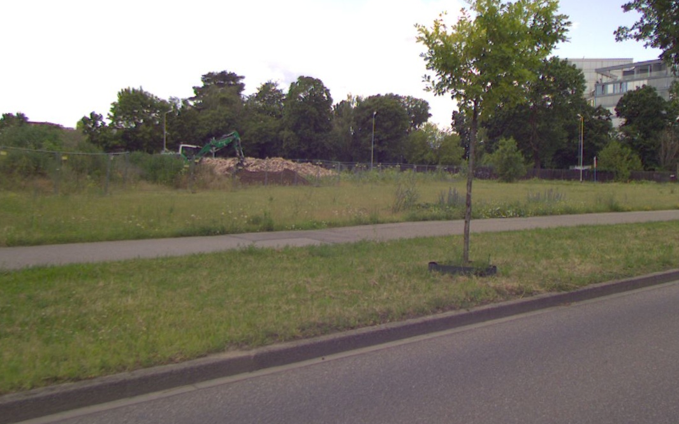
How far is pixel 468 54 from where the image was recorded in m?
8.75

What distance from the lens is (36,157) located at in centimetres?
2940

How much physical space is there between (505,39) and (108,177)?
29.0m

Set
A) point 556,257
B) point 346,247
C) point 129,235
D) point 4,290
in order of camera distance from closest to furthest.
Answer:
point 4,290
point 556,257
point 346,247
point 129,235

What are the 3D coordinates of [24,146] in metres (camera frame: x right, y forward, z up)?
(-15.77, 32.00, 3.18)

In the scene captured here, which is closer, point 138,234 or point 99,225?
point 138,234

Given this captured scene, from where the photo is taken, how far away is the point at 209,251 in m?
10.5

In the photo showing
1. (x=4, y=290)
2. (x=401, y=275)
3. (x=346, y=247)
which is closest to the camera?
(x=4, y=290)

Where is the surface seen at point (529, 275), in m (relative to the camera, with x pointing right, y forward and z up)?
(2.60, 8.64, -0.83)

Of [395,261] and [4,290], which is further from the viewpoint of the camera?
[395,261]

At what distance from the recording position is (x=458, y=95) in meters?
8.62

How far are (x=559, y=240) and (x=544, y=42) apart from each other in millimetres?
5647

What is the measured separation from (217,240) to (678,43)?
1212 cm

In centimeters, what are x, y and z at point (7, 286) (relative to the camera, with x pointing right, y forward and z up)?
(-394, 767, -85)

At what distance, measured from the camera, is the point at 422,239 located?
12849mm

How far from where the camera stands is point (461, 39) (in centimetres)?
884

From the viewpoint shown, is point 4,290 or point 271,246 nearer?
point 4,290

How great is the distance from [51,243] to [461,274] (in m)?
7.60

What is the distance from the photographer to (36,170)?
1152 inches

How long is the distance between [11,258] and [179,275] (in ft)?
11.1

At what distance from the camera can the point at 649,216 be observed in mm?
22112

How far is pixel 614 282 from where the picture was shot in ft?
28.3

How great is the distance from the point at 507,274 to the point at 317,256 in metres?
3.11
